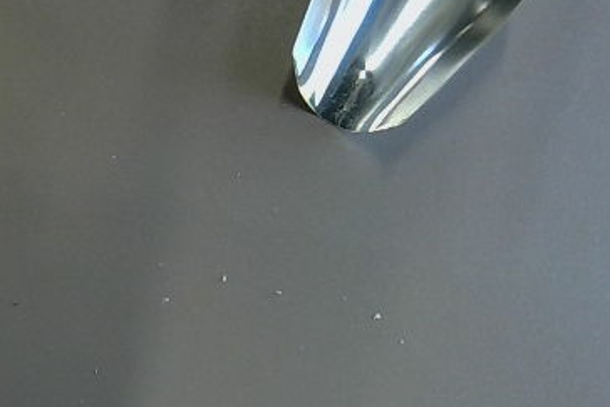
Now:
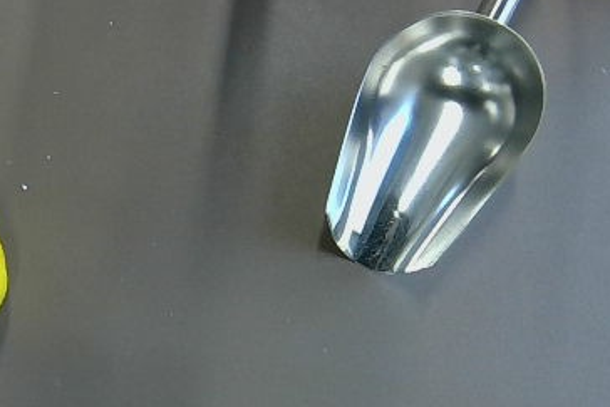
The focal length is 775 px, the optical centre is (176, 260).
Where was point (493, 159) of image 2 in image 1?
[482, 14]
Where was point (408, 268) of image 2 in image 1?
[373, 128]
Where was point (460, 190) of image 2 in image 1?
[440, 45]
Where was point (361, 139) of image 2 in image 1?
out of view
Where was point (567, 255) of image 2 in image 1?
[549, 129]
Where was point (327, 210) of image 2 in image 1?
[294, 56]
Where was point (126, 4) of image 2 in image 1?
out of view
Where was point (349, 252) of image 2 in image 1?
[314, 104]
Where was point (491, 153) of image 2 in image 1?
[483, 5]
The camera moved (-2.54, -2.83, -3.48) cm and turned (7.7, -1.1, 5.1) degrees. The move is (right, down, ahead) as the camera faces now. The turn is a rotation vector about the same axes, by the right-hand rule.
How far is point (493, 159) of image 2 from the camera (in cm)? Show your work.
Match in image 1: (482, 14)
Lens distortion: small
Corrected for the turn = (482, 14) rotated by (-7.7, 1.1, -5.1) degrees = (470, 97)
Parallax in y = 97 − 159 = -62 px
Pixels from centre = 97 − 260 = -163 px
Depth = (focal length × move down − pixels from centre × move ahead) ÷ parallax = (775 × (-2.83) − (-163) × (-3.48)) ÷ (-62) = (-2193.25 − 567.24) ÷ (-62) = -2760.49 ÷ (-62) = 44.5 cm
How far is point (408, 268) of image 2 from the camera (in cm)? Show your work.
Match in image 1: (373, 128)
Lens distortion: small
Corrected for the turn = (373, 128) rotated by (-7.7, 1.1, -5.1) degrees = (378, 215)
Parallax in y = 215 − 268 = -53 px
Pixels from centre = 215 − 260 = -45 px
Depth = (focal length × move down − pixels from centre × move ahead) ÷ parallax = (775 × (-2.83) − (-45) × (-3.48)) ÷ (-53) = (-2193.25 − 156.6) ÷ (-53) = -2349.85 ÷ (-53) = 44.3 cm
